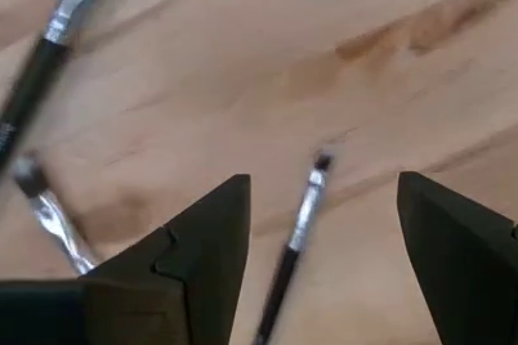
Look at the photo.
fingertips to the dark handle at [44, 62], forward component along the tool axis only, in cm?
2.7 centimeters
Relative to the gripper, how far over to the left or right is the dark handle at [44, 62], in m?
left: 0.085 meters
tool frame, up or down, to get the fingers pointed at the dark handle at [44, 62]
up
